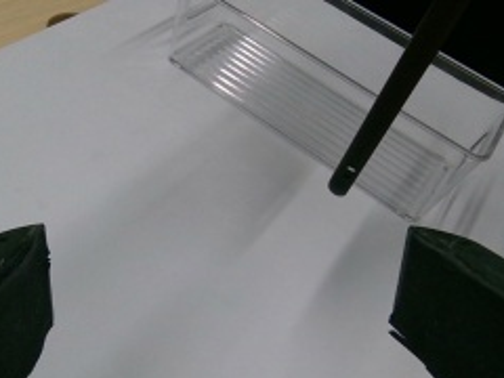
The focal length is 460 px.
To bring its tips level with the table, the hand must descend 6.1 inches.
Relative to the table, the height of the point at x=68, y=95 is 0.0 inches.
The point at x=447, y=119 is 0.6 inches above the table.
